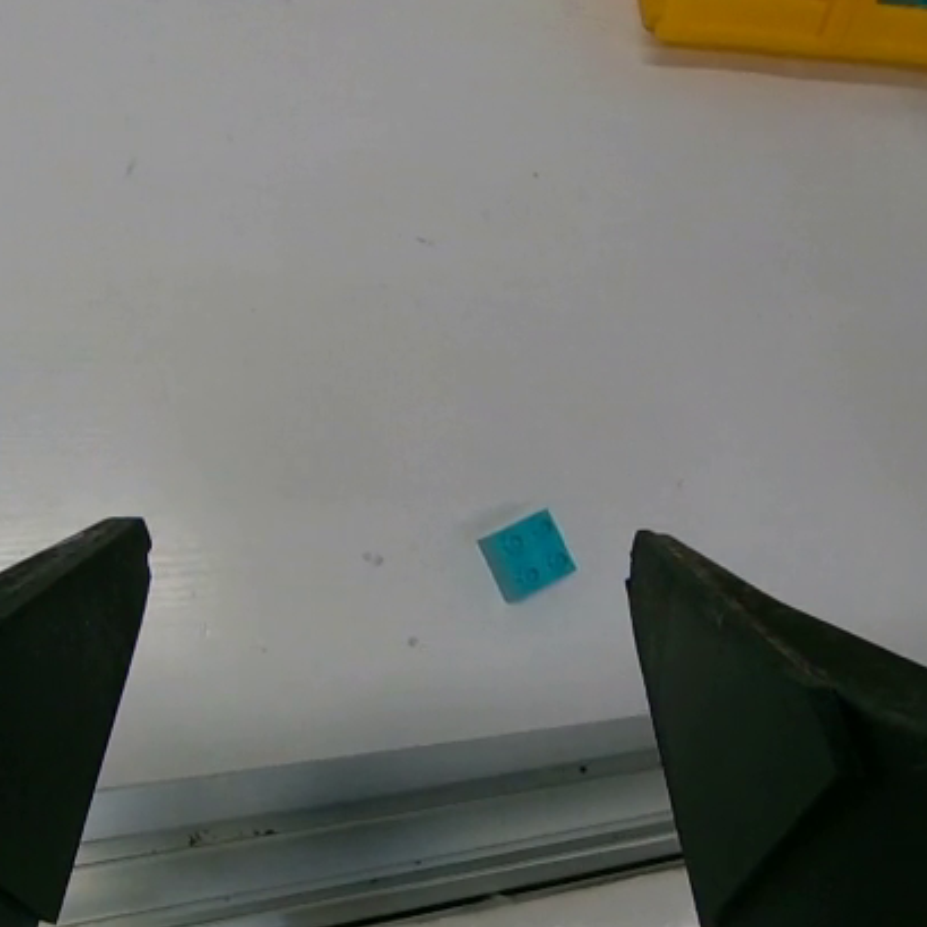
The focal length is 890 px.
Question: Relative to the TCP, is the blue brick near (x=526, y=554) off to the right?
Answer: yep

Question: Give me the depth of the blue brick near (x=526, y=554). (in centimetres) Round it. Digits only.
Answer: 40

